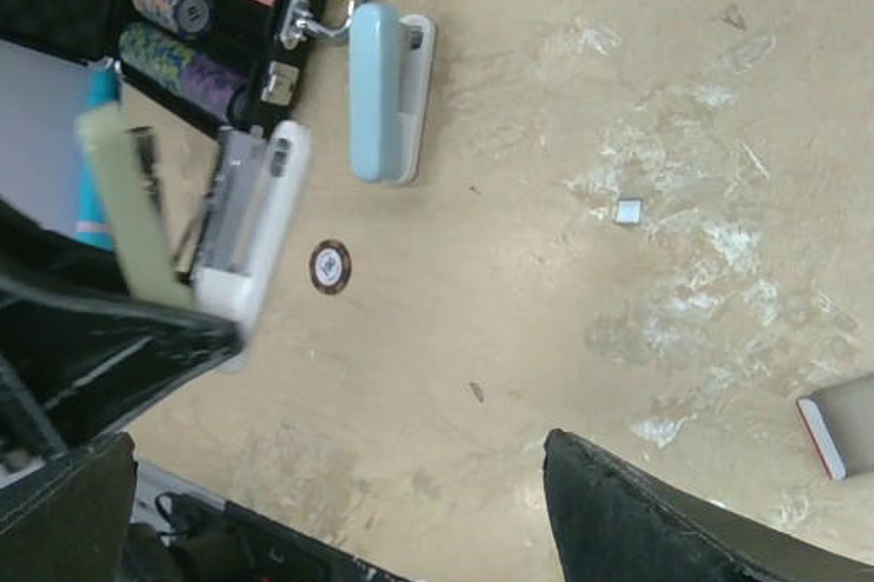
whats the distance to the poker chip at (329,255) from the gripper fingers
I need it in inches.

15.6

